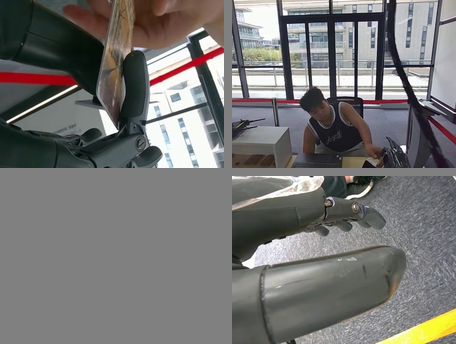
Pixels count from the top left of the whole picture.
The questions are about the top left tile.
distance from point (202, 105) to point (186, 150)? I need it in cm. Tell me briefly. The actual distance between point (202, 105) and point (186, 150) is close to 86.5 cm.
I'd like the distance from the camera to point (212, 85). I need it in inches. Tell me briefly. From the viewpoint of this photo, point (212, 85) is 127.2 in away.
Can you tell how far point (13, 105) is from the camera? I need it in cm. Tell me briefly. The camera sees point (13, 105) at a depth of 445.8 cm.
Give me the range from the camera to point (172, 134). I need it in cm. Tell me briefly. Measured from the camera, point (172, 134) is 379.9 cm away.
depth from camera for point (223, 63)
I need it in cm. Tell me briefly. Point (223, 63) lies at roughly 321.0 cm from the camera.
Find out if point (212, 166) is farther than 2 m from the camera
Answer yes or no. yes
